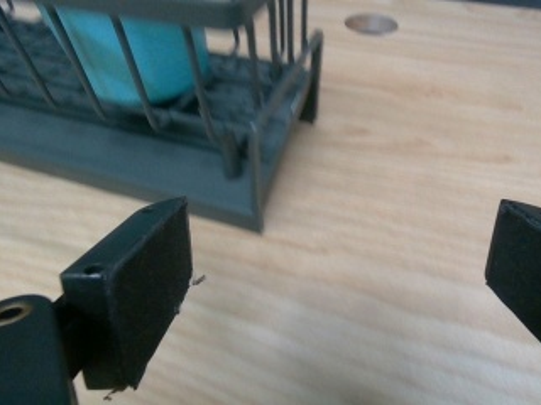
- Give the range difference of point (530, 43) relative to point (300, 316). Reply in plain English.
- 15.0 centimetres, approximately.
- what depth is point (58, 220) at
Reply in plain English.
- I'd say 19.3 centimetres.
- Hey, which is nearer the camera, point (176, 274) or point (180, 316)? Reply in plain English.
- Point (176, 274), it seems.
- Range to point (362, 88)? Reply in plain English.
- The depth is 26.2 centimetres.
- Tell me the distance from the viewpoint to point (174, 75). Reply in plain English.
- Somewhere near 17.8 centimetres.
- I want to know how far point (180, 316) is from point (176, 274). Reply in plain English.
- About 7.5 centimetres.
